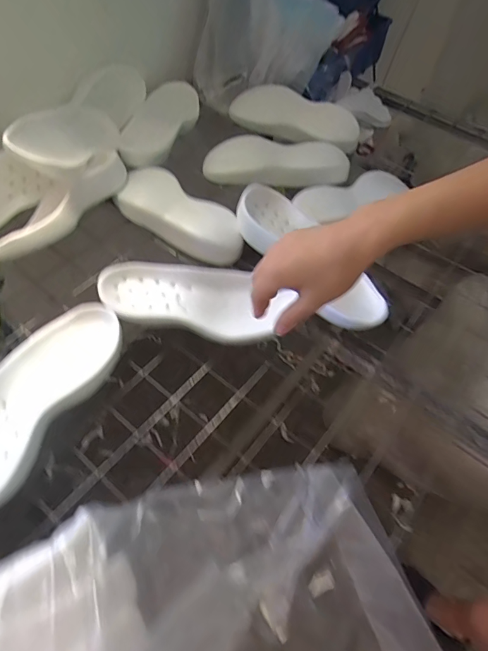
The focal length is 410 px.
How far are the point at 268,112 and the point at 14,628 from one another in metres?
0.970

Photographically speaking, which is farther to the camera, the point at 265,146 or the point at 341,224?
the point at 265,146

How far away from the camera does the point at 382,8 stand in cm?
122.0

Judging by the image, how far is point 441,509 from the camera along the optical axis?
47.34 inches

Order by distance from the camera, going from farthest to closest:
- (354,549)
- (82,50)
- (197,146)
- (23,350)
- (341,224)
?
(197,146) > (82,50) > (23,350) > (354,549) > (341,224)

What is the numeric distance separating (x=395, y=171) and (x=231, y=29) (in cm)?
49.6

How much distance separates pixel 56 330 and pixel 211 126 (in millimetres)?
689

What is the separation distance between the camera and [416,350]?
1200 millimetres

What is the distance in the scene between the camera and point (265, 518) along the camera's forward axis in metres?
0.497

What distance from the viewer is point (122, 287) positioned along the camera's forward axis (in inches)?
25.37

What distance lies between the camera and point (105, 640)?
0.319m

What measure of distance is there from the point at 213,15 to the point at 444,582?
4.997 feet

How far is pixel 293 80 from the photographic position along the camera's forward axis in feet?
3.150

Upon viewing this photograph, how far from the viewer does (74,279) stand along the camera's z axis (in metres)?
0.705

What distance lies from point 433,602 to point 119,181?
4.057 feet

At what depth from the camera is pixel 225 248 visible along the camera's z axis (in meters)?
0.699

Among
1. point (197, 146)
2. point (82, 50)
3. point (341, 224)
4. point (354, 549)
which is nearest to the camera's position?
point (341, 224)

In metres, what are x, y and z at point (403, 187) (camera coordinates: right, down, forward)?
(0.322, -0.279, 0.835)

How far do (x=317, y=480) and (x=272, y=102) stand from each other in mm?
804

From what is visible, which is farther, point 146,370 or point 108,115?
point 108,115

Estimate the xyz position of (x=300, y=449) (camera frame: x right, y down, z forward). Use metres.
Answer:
(0.182, 0.397, 1.326)

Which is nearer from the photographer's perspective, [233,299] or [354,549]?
[354,549]

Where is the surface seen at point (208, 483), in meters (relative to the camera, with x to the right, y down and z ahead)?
(-0.103, 0.467, 1.218)
